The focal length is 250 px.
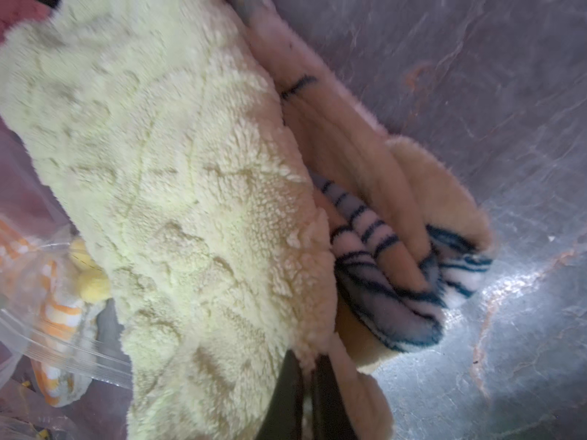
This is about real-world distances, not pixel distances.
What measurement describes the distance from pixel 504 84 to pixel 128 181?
0.259m

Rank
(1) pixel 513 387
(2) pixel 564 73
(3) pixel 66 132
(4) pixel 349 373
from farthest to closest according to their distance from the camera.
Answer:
1. (3) pixel 66 132
2. (1) pixel 513 387
3. (2) pixel 564 73
4. (4) pixel 349 373

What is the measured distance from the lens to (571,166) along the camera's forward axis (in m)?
0.140

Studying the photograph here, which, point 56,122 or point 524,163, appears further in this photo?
point 56,122

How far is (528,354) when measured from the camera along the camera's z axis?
160 mm

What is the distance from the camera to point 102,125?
0.612 ft

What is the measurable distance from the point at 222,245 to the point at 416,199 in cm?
11.0

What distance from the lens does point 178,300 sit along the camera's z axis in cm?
16.4

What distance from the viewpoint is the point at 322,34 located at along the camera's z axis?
7.97 inches

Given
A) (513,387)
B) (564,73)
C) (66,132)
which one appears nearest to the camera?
(564,73)

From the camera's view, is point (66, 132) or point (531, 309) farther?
point (66, 132)

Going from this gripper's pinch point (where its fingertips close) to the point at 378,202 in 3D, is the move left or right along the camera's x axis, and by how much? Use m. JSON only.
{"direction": "right", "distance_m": 0.040}

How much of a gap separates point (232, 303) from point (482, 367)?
0.186 m

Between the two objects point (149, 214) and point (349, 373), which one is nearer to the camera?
point (349, 373)

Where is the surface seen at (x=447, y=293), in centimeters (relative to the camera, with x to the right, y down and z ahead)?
(7.7, 3.4, 11.8)

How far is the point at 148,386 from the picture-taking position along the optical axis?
171 millimetres

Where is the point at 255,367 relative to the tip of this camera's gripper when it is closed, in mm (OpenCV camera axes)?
(-24, 14, 20)

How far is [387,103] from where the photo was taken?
185 mm

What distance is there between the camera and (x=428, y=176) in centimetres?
13.5

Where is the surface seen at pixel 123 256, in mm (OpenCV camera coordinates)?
(-123, 25, 189)

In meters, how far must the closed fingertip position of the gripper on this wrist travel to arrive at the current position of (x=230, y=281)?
0.058

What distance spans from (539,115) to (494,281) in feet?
0.344

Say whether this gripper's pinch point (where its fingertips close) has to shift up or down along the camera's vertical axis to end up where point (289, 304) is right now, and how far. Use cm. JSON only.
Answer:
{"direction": "up", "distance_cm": 2.0}

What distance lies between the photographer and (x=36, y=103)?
20.2 cm

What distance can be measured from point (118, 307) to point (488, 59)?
0.307 metres

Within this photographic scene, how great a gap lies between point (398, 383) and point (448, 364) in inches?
1.74

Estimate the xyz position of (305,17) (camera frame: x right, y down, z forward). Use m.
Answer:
(0.011, -0.161, 0.208)
